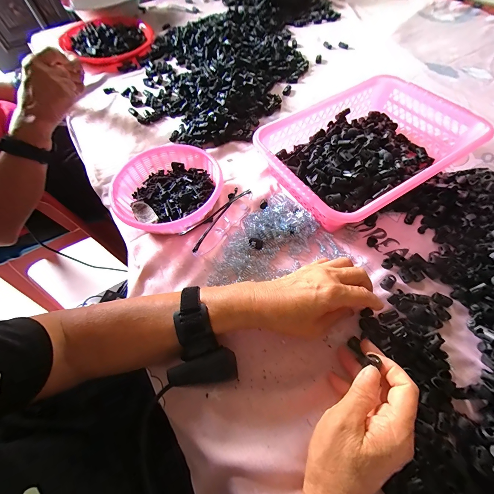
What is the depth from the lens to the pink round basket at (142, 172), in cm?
39.8
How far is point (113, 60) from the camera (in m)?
0.655
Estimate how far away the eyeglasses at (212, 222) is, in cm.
38.0
